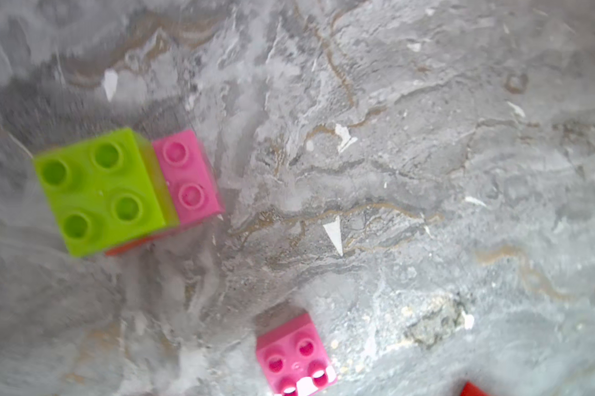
Query: gripper aperture needed for the loose pink brick?
Result: 31mm
Query: At what distance from the camera does the loose pink brick appear?
Result: 148mm
